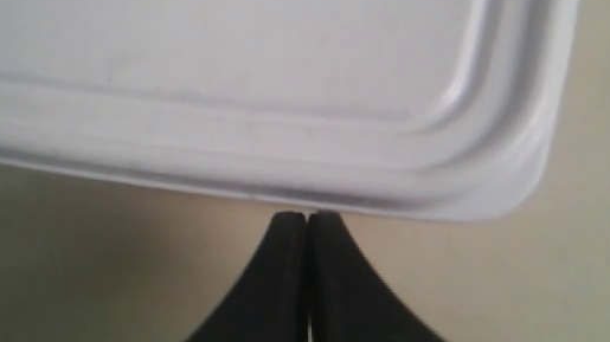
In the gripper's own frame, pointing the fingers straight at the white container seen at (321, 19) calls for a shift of 5 millimeters to the right and 35 millimeters up.
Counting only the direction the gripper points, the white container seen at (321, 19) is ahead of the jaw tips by 60 millimeters.
